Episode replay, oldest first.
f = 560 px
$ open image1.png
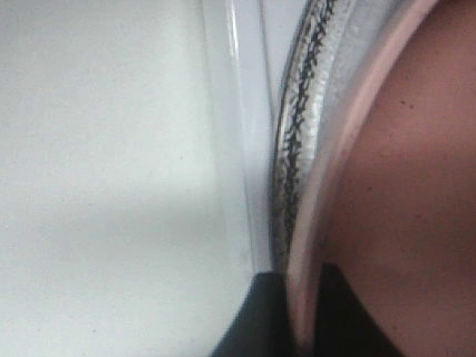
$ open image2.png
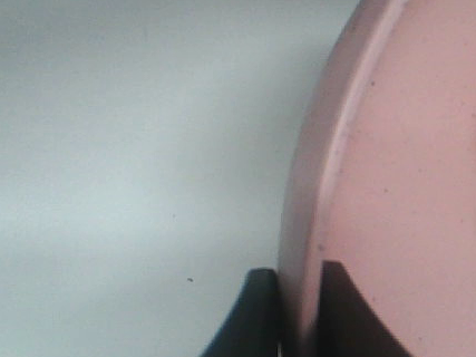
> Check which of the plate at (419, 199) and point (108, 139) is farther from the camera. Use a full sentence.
Between the plate at (419, 199) and point (108, 139), the object deeper in the scene is point (108, 139).
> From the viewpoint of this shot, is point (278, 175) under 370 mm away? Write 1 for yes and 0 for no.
1
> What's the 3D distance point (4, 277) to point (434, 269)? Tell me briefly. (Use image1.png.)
The distance from point (4, 277) to point (434, 269) is 121 mm.
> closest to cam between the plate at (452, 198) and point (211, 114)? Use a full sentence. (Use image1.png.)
In the depth comparison of the plate at (452, 198) and point (211, 114), the closer one is the plate at (452, 198).
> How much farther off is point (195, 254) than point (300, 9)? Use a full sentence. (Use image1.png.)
From the camera, point (195, 254) is more distant than point (300, 9) by 49 mm.
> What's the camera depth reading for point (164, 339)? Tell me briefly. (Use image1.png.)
The camera sees point (164, 339) at a depth of 181 mm.
